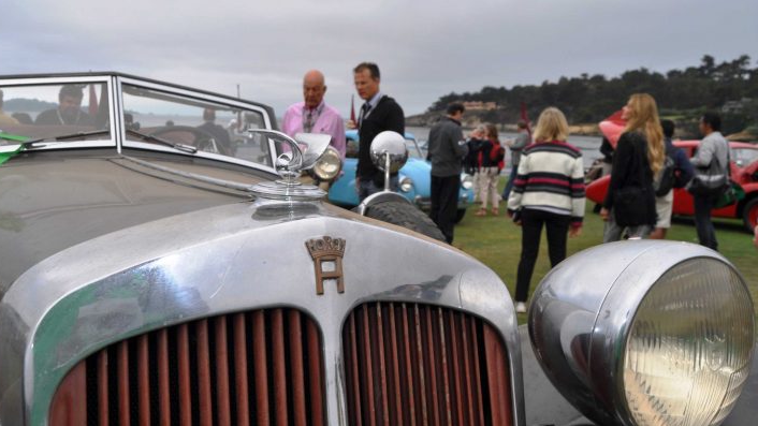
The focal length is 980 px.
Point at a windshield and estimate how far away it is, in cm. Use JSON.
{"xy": [96, 118], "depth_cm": 274.6}
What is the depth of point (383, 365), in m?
1.652
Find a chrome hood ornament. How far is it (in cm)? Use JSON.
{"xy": [292, 169], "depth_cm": 179.4}
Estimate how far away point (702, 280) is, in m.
1.767
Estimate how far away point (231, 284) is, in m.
1.557
